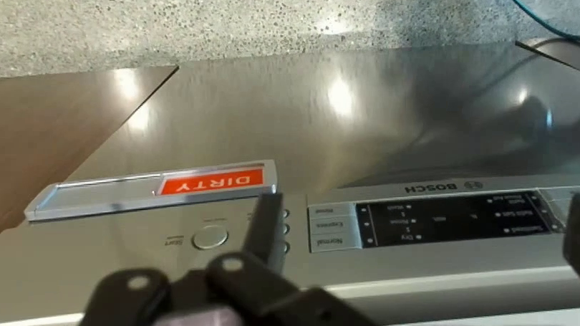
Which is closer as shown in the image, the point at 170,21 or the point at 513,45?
the point at 513,45

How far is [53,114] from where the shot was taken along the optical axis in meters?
0.71

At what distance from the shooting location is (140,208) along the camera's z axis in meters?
0.38

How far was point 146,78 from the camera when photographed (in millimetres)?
871

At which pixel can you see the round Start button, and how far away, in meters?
(210, 238), 0.321 meters

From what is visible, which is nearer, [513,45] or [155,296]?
[155,296]

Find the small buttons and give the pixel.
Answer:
(286, 229)

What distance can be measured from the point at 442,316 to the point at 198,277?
20.1cm

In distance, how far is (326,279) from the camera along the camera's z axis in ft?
0.91

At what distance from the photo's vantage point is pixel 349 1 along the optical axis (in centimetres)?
99.7

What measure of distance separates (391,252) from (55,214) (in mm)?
237

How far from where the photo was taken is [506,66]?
772 mm

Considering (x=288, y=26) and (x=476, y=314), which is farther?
(x=288, y=26)

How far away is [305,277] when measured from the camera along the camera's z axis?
11.09 inches

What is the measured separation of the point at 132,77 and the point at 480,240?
28.66 inches

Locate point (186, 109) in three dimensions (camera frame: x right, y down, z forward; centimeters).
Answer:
(-12.6, -6.6, 65.6)

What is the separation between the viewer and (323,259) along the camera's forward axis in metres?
0.29

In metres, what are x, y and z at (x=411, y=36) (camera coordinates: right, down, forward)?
(0.239, -0.249, 1.019)

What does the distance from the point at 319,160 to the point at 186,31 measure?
26.41 inches
